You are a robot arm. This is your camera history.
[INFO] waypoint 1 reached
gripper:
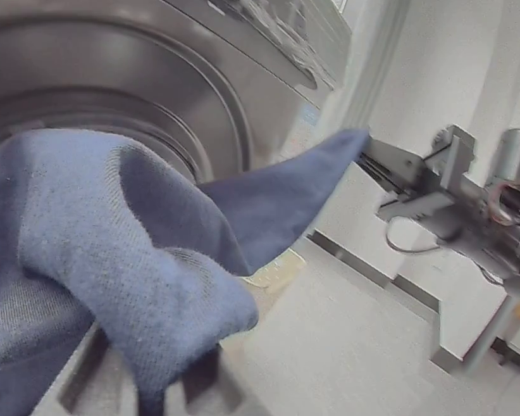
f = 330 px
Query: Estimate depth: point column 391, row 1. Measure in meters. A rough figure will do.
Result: about 1.9m
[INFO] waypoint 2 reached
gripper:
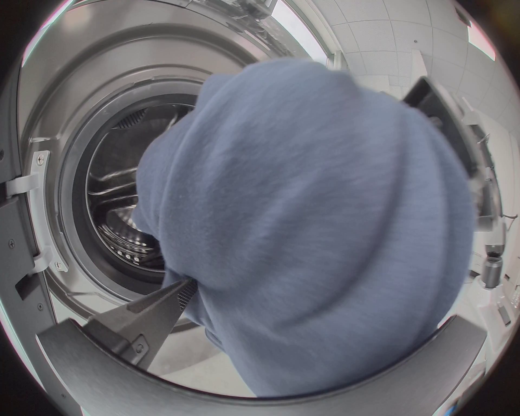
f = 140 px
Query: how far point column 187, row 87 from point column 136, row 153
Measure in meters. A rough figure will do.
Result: about 0.3m
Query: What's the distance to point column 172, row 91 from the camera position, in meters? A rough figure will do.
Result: about 0.1m
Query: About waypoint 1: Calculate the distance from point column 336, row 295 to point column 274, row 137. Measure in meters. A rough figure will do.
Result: about 1.7m
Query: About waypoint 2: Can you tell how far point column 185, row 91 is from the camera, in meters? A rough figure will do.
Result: about 0.1m
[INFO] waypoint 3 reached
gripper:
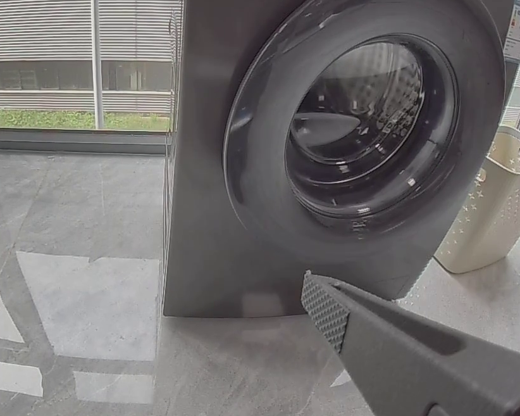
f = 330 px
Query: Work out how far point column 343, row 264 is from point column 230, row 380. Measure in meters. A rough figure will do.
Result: about 0.3m
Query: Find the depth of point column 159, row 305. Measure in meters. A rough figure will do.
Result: about 0.7m
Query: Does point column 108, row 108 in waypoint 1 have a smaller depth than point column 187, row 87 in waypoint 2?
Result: nope
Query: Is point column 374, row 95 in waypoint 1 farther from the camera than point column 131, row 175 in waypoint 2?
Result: yep
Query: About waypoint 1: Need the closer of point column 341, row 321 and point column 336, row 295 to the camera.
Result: point column 341, row 321
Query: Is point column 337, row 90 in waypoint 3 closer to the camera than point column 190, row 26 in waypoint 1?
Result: nope
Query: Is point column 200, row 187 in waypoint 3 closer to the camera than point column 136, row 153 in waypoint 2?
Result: nope
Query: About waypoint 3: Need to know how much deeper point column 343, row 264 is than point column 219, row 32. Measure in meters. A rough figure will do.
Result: about 0.3m
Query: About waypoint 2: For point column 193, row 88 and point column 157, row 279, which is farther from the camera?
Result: point column 157, row 279
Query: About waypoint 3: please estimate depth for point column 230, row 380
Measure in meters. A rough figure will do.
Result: about 0.6m
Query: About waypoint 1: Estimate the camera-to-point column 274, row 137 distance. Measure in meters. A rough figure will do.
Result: about 0.4m
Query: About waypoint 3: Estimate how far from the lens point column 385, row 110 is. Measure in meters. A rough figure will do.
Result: about 0.5m
